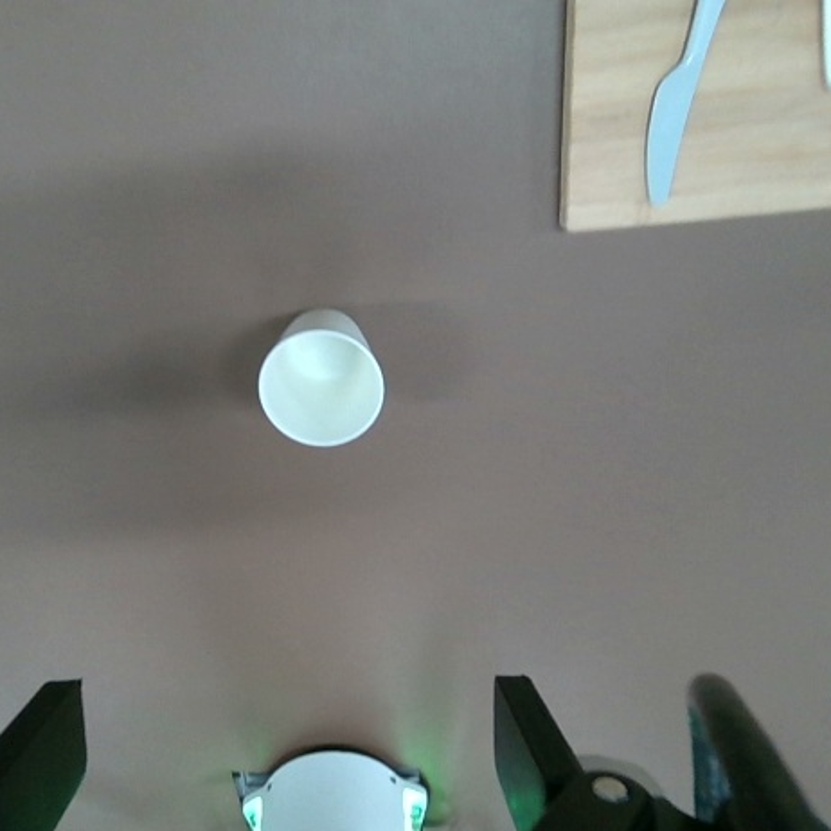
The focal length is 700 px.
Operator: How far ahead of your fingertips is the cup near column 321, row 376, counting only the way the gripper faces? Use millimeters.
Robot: 327 millimeters.
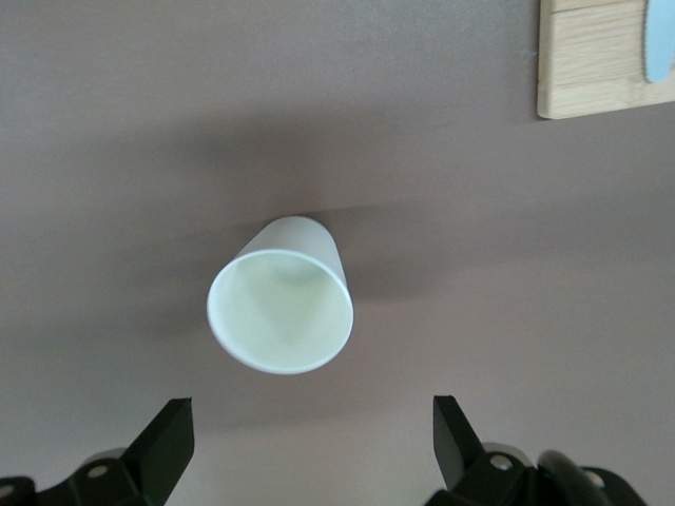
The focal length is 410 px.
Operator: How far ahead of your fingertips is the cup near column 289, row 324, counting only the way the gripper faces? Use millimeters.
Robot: 90 millimeters.
